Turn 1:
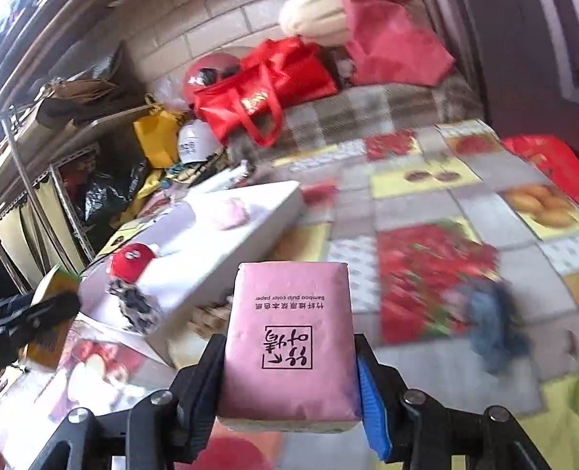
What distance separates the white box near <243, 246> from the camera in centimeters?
30.7 cm
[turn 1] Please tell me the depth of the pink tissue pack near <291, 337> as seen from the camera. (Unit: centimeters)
10.0 cm
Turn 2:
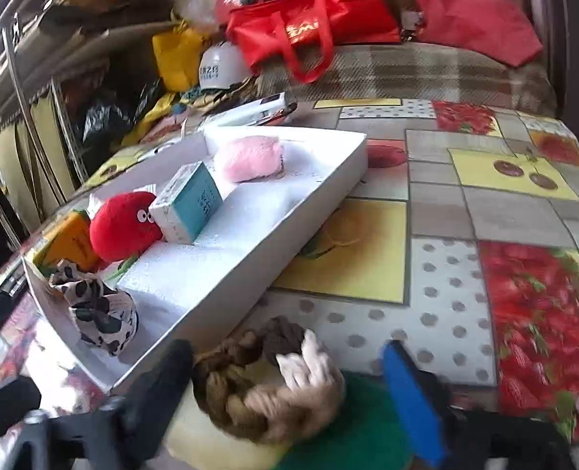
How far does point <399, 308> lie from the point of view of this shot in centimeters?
16.2 cm
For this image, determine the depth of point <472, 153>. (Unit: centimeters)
30.9 cm
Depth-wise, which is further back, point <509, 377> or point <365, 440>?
point <509, 377>
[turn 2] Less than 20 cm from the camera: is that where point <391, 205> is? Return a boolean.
false
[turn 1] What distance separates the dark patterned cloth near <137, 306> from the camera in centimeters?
24.5 cm
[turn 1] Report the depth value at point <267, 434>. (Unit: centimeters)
15.0 cm
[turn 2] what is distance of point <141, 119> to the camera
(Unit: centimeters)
88.0 cm
